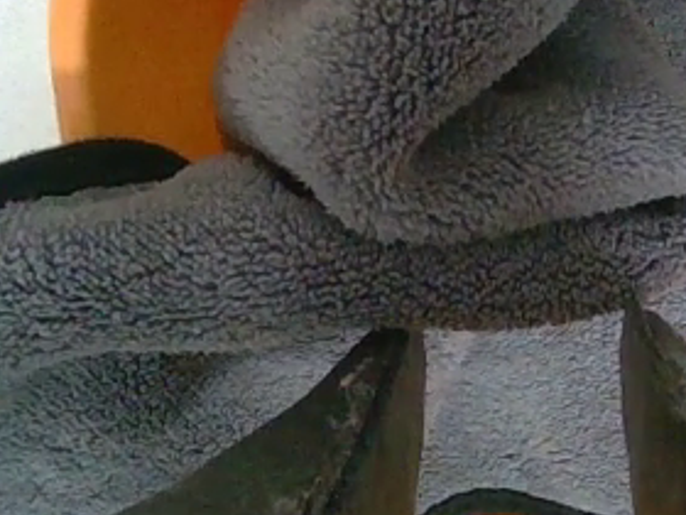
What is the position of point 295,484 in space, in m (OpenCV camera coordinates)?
(-0.004, 0.019, 0.085)

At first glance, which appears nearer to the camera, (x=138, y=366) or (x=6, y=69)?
(x=138, y=366)

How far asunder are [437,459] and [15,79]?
0.123 meters

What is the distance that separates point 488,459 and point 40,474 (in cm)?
9.9

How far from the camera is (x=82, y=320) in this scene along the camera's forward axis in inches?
5.13

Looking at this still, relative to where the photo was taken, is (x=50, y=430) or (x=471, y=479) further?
(x=471, y=479)

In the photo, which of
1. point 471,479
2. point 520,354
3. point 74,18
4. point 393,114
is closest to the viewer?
point 393,114

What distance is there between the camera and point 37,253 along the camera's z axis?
0.127 meters

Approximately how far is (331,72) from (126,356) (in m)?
0.058

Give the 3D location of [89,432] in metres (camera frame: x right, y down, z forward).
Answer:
(-0.038, 0.026, 0.153)

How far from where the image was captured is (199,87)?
164mm

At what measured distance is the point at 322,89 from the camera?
0.376 ft

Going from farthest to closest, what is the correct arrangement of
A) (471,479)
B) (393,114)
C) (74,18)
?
(471,479), (74,18), (393,114)

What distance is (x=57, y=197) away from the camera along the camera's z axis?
0.131 meters

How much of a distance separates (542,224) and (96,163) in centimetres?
6.1

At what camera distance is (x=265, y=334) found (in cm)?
13.2

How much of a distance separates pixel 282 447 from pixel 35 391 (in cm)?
6.3

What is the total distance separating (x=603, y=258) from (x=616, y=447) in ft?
0.250

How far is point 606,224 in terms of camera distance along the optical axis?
0.424 ft

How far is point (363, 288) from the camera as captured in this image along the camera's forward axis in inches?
5.00

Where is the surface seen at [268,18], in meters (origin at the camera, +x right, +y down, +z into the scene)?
(-0.010, -0.031, 0.125)

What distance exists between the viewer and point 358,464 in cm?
9.1

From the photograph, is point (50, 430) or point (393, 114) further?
point (50, 430)
